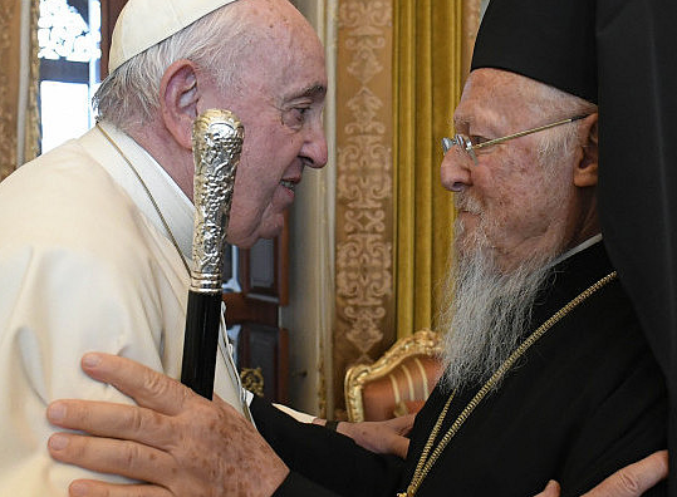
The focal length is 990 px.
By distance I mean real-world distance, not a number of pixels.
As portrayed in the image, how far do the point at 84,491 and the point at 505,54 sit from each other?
1.11 meters

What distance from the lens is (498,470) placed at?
1.63 m

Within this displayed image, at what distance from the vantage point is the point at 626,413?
1.46 metres

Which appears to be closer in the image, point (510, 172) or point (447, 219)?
point (510, 172)

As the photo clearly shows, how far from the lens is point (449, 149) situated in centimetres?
205

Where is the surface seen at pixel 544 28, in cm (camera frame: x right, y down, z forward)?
(36, -39, 177)

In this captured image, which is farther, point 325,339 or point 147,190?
point 325,339

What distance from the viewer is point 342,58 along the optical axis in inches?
177

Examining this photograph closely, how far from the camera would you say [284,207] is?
2029 mm

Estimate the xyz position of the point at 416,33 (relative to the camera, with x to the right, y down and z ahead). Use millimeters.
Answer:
(362, -1000, 4676)

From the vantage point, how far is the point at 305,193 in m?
4.67

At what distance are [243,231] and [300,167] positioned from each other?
0.18 meters

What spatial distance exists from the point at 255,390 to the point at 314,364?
1.00ft

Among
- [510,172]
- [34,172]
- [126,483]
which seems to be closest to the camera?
[126,483]

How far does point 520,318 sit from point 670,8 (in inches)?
26.0

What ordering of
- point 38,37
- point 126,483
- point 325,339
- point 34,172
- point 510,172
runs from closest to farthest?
point 126,483 < point 34,172 < point 510,172 < point 38,37 < point 325,339

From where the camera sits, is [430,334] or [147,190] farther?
[430,334]

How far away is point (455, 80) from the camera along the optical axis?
4.68m

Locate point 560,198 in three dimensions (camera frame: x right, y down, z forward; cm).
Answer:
(41, -9, 184)

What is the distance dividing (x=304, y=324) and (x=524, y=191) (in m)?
2.95

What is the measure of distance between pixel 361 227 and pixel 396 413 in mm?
1019

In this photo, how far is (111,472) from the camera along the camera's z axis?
1.17 metres

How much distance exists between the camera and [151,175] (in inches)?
67.0
